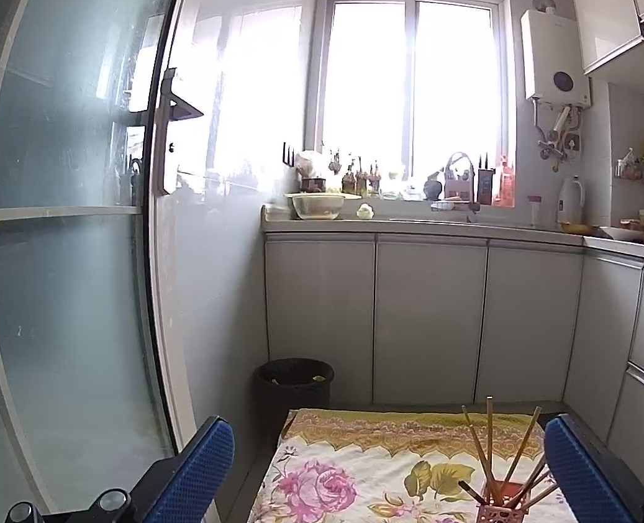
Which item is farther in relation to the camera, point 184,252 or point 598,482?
point 184,252

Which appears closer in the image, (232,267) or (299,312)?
(232,267)

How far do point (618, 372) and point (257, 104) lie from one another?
4.880 ft

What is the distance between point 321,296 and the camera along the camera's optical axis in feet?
4.51

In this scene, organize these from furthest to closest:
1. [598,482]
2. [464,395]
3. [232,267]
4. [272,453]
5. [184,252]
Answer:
[464,395] → [272,453] → [232,267] → [184,252] → [598,482]

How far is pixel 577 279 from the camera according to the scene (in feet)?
4.02

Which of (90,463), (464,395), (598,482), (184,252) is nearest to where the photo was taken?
(598,482)

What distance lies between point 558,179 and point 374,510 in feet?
5.94

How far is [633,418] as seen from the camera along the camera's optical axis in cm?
78.9

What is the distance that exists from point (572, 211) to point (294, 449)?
1662mm

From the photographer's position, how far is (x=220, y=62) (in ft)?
2.85

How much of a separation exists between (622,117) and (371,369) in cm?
166.7

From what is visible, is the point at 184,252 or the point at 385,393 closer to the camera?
the point at 184,252

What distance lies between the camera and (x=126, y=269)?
1.418ft

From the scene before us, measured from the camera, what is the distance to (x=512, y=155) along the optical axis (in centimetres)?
174.0

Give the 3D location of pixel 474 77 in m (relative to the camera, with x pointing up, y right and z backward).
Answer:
(1.055, 0.788, -1.838)

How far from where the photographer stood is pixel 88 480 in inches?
11.90

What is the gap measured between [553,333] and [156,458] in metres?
1.39

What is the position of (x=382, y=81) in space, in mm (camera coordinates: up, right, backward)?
(996, 292, -1929)

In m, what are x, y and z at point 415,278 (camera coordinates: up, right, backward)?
(-0.058, 0.326, -1.319)

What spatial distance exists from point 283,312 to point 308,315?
0.316ft

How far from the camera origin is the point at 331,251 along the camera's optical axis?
1.35 meters

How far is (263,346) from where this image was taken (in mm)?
1370
